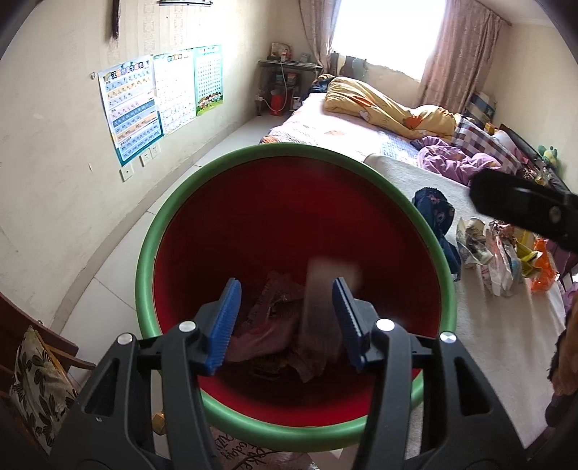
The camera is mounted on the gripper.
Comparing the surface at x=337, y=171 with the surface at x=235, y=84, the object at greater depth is the surface at x=235, y=84.
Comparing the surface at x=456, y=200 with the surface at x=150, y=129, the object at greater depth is the surface at x=150, y=129.
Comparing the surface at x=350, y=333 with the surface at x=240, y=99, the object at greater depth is the surface at x=240, y=99.
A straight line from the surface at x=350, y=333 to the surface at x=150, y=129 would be 145 cm long.
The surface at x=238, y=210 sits 21 cm from the camera.
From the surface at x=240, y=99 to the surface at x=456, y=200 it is 222 cm.
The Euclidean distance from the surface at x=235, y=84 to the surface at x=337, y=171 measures 211 cm.
